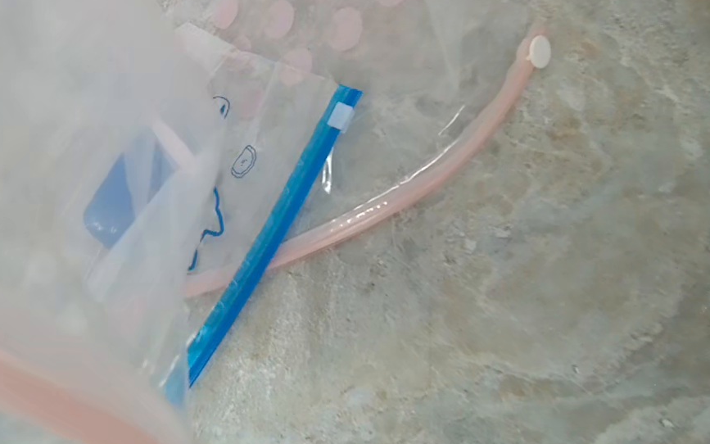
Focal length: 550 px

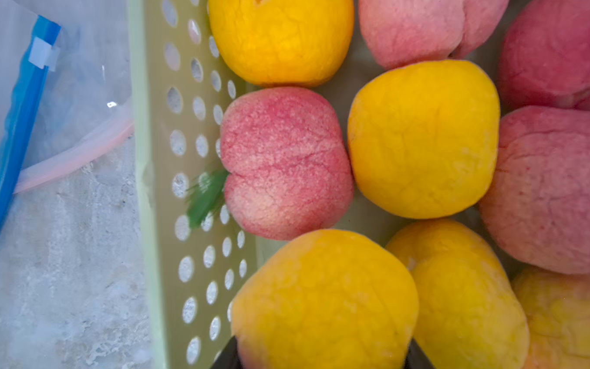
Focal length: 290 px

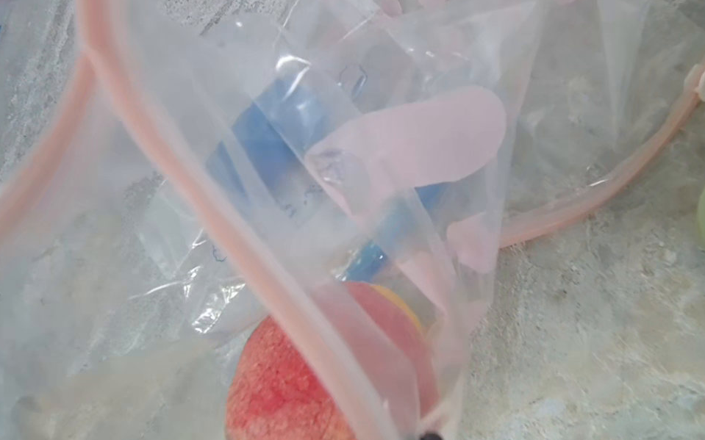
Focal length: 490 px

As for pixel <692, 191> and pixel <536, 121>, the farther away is pixel <536, 121>.
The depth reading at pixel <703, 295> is 0.22 metres.
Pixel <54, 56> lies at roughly 0.47 metres from the camera.
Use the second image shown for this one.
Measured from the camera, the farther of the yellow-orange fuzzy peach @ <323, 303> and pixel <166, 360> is pixel <166, 360>.
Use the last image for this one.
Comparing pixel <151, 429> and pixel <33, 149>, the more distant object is pixel <33, 149>.
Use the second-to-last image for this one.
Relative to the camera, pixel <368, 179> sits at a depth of 0.12 metres.
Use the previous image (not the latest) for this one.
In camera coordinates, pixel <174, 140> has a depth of 0.12 metres.
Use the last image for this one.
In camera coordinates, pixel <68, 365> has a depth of 0.43 metres.
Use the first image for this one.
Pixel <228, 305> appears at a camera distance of 0.33 metres.
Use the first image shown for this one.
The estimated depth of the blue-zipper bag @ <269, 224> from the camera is 0.33 metres.
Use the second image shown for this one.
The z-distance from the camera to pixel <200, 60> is 0.13 metres.
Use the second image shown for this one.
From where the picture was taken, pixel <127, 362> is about 0.21 metres away.
